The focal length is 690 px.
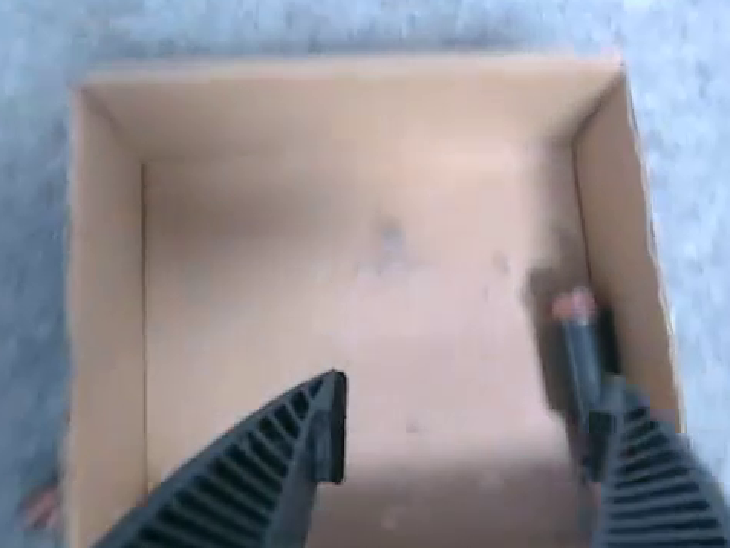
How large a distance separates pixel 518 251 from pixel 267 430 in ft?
0.47

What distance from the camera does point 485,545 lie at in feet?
0.71

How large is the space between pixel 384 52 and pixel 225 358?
12.2cm

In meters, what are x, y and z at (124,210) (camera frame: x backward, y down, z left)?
(-0.223, -0.020, 0.076)

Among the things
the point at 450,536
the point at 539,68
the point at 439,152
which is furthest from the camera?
the point at 439,152

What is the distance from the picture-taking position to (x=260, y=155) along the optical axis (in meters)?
0.24

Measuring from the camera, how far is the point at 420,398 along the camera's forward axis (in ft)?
0.74

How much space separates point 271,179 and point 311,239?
2.5 centimetres

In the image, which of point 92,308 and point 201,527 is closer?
point 201,527

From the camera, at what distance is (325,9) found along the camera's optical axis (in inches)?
9.98

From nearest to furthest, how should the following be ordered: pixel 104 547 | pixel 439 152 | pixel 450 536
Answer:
pixel 104 547
pixel 450 536
pixel 439 152

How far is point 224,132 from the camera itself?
8.83 inches

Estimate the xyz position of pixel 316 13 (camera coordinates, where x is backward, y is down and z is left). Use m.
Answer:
(-0.253, -0.096, 0.018)

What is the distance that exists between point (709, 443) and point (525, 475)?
0.200 feet

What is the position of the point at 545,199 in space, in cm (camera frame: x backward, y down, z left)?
(-23.4, -2.6, -6.2)

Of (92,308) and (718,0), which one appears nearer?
(92,308)

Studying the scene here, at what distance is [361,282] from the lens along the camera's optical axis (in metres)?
0.23

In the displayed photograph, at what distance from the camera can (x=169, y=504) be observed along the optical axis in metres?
0.09

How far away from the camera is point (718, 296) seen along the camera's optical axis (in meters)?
0.23

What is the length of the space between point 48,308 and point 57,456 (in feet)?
0.16

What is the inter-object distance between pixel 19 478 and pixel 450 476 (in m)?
0.14

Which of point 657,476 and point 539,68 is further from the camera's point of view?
point 539,68

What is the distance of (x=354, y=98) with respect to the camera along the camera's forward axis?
208 mm
